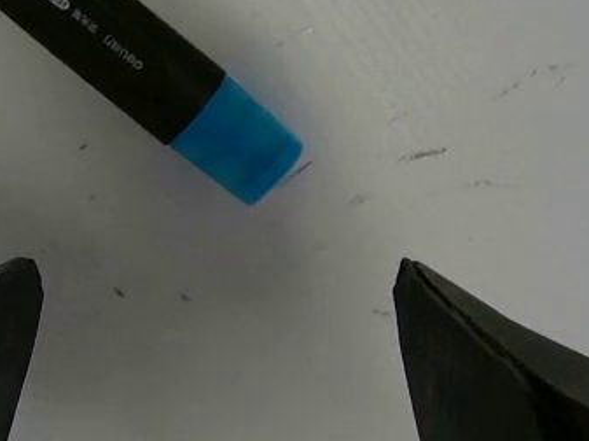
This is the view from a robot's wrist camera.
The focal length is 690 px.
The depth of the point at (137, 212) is 21.5 centimeters.
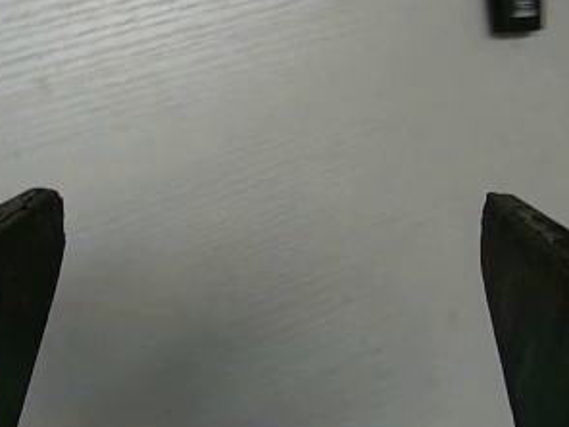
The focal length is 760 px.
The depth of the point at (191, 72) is 29.1 centimeters.
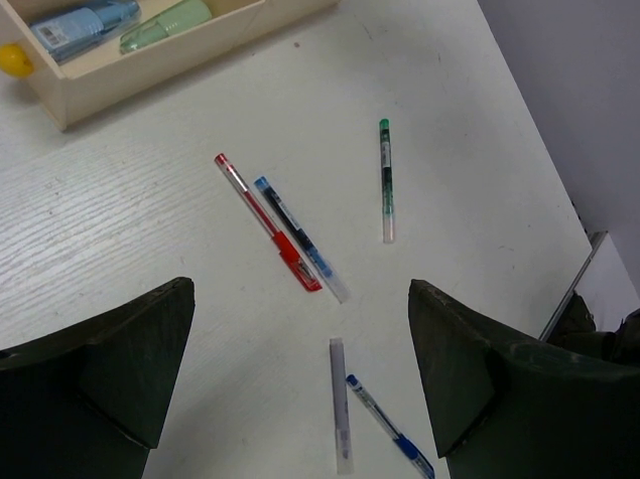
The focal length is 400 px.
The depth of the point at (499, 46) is 67.4 centimeters.
